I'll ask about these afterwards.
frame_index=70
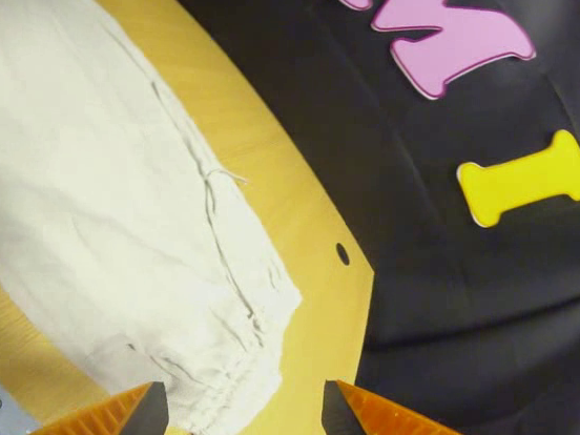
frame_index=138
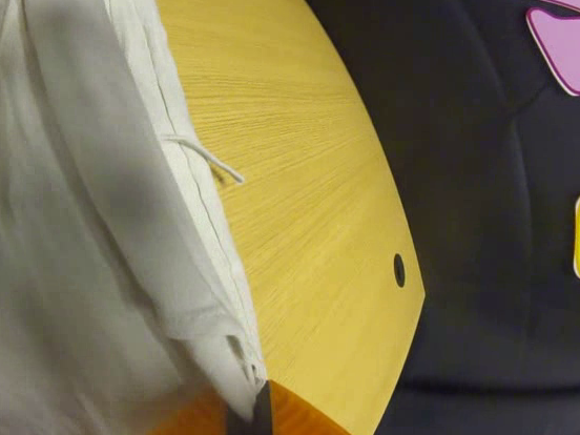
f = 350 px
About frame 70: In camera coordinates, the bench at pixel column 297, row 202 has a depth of 66.6 cm.
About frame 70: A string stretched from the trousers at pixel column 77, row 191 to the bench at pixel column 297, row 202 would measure 46.3 cm.
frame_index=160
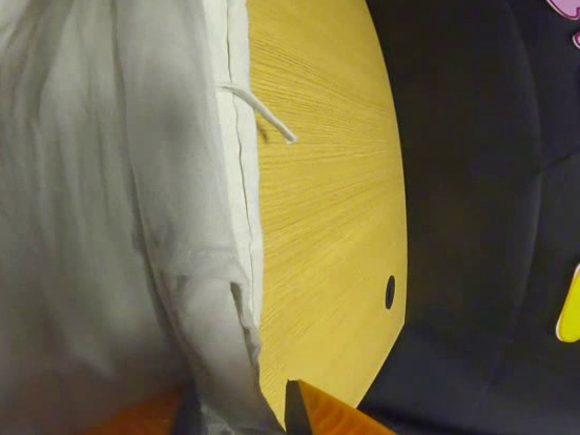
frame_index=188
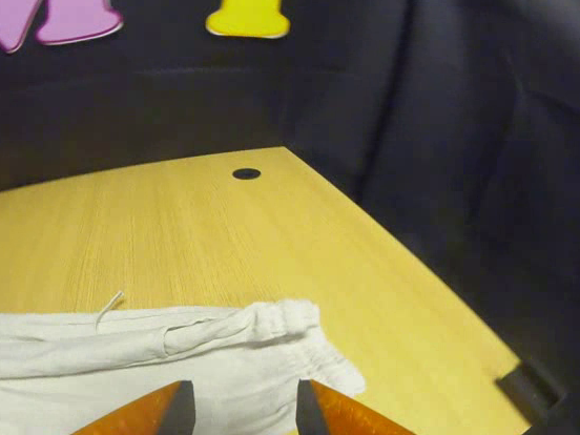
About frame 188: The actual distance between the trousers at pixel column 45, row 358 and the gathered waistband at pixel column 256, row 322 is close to 20.8 cm.
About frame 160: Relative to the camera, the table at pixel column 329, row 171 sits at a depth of 29.9 cm.
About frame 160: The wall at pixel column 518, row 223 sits 45.2 cm from the camera.
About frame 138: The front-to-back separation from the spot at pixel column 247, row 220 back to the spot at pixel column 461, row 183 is 28.1 cm.
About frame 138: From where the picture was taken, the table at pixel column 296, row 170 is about 31.3 cm away.
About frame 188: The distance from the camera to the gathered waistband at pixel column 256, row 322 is 26.4 cm.
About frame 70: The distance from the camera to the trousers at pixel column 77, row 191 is 24.8 cm.
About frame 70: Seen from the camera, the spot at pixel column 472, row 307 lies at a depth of 78.4 cm.
